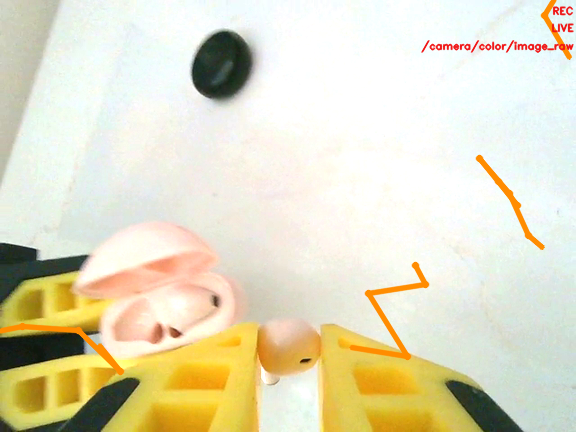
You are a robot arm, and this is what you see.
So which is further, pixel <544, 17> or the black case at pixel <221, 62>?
The black case at pixel <221, 62> is the more distant one.
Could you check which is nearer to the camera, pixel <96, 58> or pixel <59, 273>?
Pixel <59, 273> is the nearer one.
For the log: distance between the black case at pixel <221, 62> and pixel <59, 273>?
~0.175 metres
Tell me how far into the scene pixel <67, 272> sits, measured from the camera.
Around 0.130 metres.
